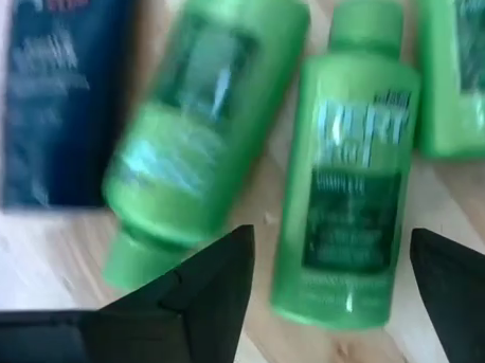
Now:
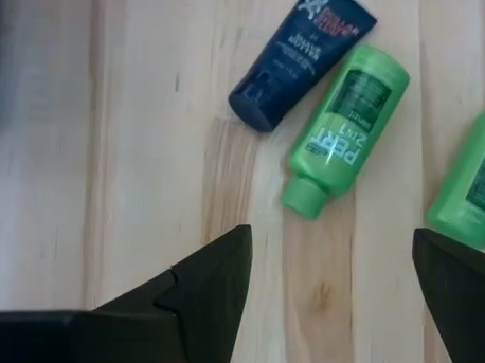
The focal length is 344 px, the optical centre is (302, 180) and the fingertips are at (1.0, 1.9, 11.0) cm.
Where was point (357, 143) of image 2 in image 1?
[205, 155]
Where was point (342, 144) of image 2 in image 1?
[176, 163]
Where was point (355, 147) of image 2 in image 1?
[203, 164]
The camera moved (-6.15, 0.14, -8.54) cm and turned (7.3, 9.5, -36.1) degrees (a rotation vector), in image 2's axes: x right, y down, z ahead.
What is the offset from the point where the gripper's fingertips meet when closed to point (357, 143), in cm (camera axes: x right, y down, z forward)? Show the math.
Same point in image 1: (205, 155)
Lens distortion: small
Without the rotation = (205, 155) rotated by (-7.3, -9.5, 36.1) degrees = (167, 123)
Disparity in x = 167 - 357 = -190 px
Pixels from centre = 167 - 302 = -135 px
Depth = (focal length × move right - pixels from centre × move ahead) / disparity = (344 × (-6.15) - (-135) × (-8.54)) / (-190) = (-2115.6 - 1152.9) / (-190) = -3268.5 / (-190) = 17.2 cm
Right of the camera = (x - centre x) × depth / focal length = (357 - 302) × 17.2 / 344 = 2.8 cm
Down from the camera = (y - centre y) × depth / focal length = (143 - 180) × 17.2 / 344 = -1.8 cm
From the fingertips = (right, down, depth) - fingertips = (2.8, -1.8, 17.2) - (1.0, 1.9, 11.0) = (1.8, -3.7, 6.2) cm
Between the fingers? no
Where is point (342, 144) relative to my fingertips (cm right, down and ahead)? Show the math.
Same point in image 1: (176, 163)
Lens distortion: small
Without the rotation = (176, 163) rotated by (-7.3, -9.5, 36.1) degrees = (136, 111)
Disparity in x = 136 - 342 = -206 px
Pixels from centre = 136 - 302 = -166 px
Depth = (focal length × move right - pixels from centre × move ahead) / disparity = (344 × (-6.15) - (-166) × (-8.54)) / (-206) = (-2115.6 - 1417.64) / (-206) = -3533.24 / (-206) = 17.2 cm
Right of the camera = (x - centre x) × depth / focal length = (342 - 302) × 17.2 / 344 = 2.0 cm
Down from the camera = (y - centre y) × depth / focal length = (144 - 180) × 17.2 / 344 = -1.8 cm
From the fingertips = (right, down, depth) - fingertips = (2.0, -1.8, 17.2) - (1.0, 1.9, 11.0) = (1.0, -3.7, 6.2) cm
Between the fingers? no
